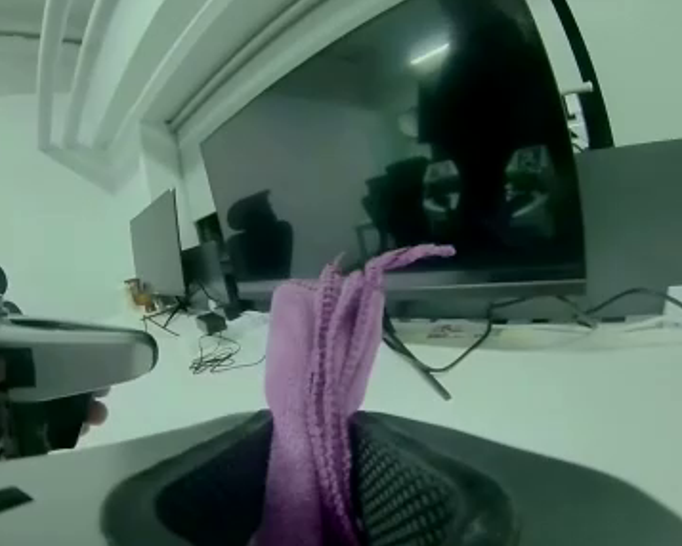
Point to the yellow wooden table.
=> yellow wooden table not visible
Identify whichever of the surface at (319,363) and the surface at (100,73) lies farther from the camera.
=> the surface at (100,73)
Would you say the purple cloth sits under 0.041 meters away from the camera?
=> no
